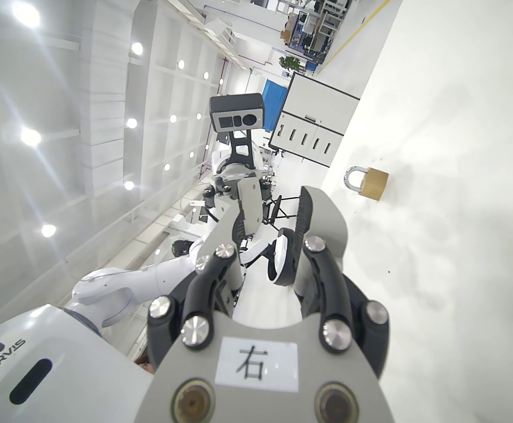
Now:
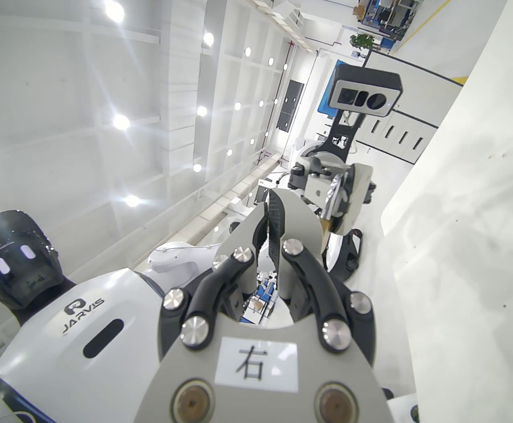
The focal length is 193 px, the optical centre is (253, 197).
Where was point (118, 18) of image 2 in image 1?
[32, 22]
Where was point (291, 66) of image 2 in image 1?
[227, 81]
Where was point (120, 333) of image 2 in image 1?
[49, 374]
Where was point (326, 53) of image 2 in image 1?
[258, 71]
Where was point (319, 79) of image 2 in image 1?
hidden
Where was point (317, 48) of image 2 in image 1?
[250, 66]
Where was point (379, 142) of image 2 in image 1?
[305, 153]
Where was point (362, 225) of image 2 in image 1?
hidden
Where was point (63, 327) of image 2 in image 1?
out of view
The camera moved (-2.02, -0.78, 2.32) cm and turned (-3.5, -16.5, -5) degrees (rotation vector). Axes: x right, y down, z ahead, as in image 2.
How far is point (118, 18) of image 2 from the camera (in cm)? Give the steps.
Same point in image 1: (32, 22)
Lens distortion: too large to triangulate
Depth: about 240.6 cm
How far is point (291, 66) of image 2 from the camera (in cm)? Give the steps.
Same point in image 1: (227, 81)
Lens distortion: small
Corrected for the turn = (227, 81) rotated by (3.5, 16.5, 5) degrees = (294, 63)
Shift in x = 294 - 291 = 3 px, too small to triangulate
Depth: about 711.5 cm
